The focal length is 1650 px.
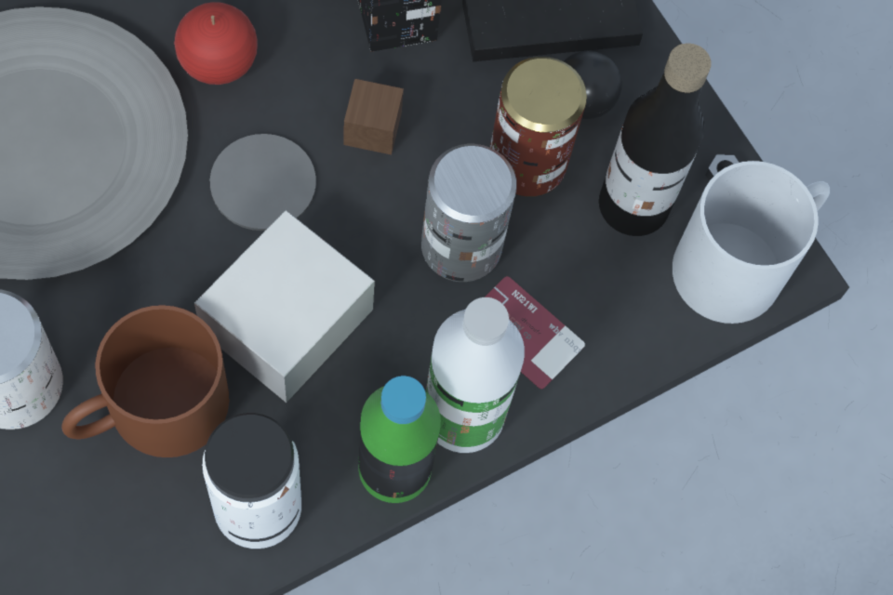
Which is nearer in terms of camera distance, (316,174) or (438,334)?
(438,334)

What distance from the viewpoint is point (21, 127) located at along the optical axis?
4.440 ft

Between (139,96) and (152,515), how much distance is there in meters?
0.355

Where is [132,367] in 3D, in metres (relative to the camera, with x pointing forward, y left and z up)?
(1.281, 0.244, -0.055)

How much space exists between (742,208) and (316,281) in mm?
353

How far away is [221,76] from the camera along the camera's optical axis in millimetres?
1349

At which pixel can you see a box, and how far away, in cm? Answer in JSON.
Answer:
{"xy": [286, 305], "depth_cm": 124.7}

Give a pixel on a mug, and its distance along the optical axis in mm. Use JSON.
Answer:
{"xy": [751, 231], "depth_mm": 1360}

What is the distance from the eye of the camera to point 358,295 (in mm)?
1254

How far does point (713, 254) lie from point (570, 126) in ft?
0.480

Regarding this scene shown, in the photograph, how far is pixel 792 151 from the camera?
6.916ft

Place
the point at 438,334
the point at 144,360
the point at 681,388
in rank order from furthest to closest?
the point at 681,388, the point at 144,360, the point at 438,334

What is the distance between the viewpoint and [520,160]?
1.304 metres

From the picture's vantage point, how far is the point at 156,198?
4.349 ft

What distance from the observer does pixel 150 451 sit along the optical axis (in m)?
1.250

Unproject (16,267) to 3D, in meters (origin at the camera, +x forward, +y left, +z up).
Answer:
(1.296, 0.339, 0.024)

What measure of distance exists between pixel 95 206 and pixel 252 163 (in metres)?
0.132

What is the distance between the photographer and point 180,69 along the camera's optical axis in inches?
54.65

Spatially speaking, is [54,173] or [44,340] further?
[54,173]
